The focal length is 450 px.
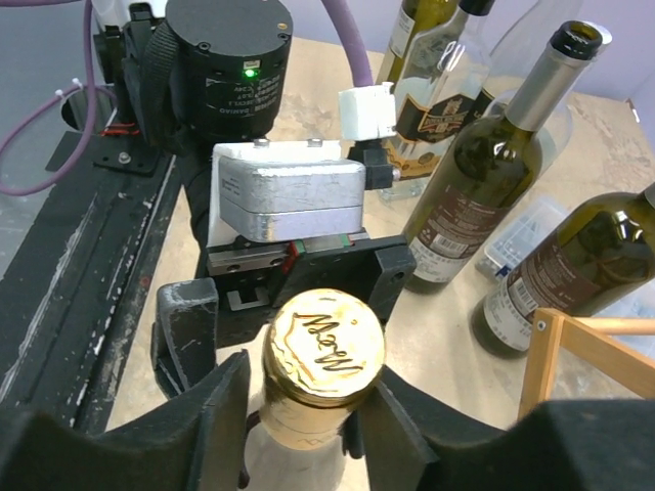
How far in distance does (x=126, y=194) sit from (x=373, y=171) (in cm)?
41.8

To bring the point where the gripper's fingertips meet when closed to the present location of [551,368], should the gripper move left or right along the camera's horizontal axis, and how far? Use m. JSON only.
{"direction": "right", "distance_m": 0.165}

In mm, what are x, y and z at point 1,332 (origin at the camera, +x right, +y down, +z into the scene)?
(-294, 79, 384)

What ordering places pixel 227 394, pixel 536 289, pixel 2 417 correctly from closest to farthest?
pixel 2 417 → pixel 227 394 → pixel 536 289

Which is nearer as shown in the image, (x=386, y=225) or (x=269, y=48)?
(x=269, y=48)

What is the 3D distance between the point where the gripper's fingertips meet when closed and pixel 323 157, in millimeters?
69

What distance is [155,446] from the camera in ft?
0.195

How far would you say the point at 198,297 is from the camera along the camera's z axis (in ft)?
0.550

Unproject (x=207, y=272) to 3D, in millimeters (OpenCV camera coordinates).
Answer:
(-54, 12, 198)

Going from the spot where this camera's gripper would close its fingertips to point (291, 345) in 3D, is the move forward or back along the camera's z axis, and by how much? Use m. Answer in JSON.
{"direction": "back", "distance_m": 0.044}

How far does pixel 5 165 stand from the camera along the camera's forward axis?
1.590 feet

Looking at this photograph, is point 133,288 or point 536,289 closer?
point 536,289

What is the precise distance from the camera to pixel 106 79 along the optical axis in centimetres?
46.8

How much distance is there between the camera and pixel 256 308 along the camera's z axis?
8.94 inches

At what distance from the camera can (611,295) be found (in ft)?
1.147

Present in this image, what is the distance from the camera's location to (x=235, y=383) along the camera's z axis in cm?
11.9

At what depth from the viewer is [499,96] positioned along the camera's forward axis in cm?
48.9

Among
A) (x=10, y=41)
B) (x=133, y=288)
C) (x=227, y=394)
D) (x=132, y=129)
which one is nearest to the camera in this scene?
(x=227, y=394)

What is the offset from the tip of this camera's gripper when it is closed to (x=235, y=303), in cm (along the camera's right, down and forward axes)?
(-3.7, -0.9, 7.4)

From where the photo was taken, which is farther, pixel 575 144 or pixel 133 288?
pixel 575 144

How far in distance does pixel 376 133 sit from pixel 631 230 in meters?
0.255

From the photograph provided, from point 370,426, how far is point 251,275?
0.362 ft

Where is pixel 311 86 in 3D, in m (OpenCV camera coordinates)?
(-0.024, -0.240, 0.671)

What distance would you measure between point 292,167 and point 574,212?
30.4 centimetres

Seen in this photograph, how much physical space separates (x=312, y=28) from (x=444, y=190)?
19.54 inches

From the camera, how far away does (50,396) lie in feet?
1.203

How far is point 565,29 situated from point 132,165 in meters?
0.444
